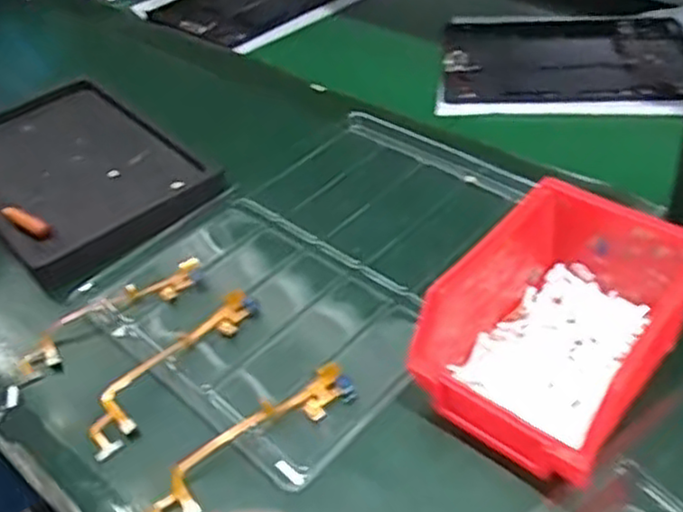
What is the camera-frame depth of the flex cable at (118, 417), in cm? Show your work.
Opposite edges: (91, 440), (242, 291)
Real span across the line of sight ≈ 12.5 cm
Span in the image = √((242 - 91)² + (440 - 291)²) = 212 px
Focal length ≈ 720 px
Distance = focal length × real span / span in the image = 720 × 12.5 / 212 = 42.5 cm
